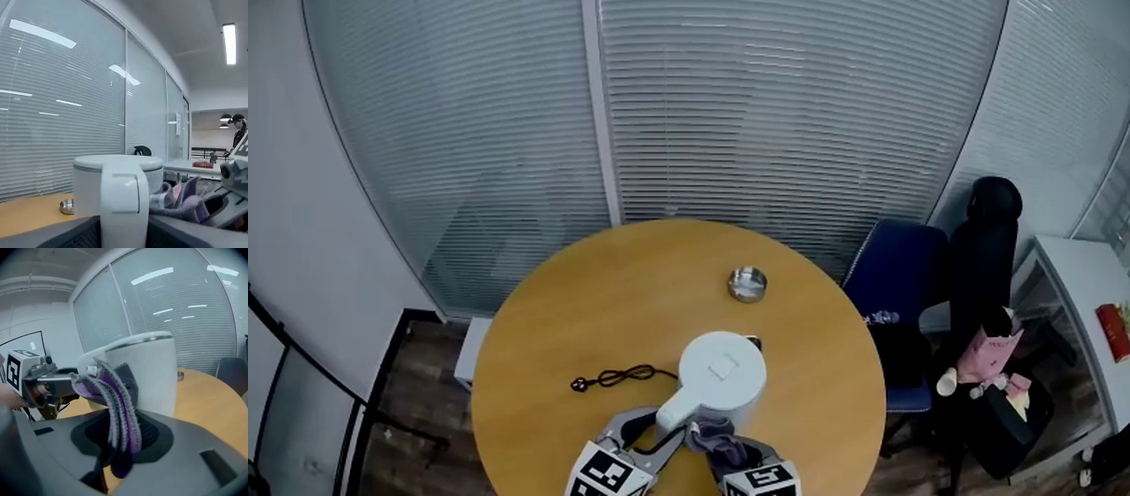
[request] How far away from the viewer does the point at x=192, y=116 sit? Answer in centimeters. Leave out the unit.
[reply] 408.9
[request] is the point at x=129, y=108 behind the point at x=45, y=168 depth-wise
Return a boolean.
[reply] True
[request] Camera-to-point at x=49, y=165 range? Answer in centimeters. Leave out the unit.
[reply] 65.4
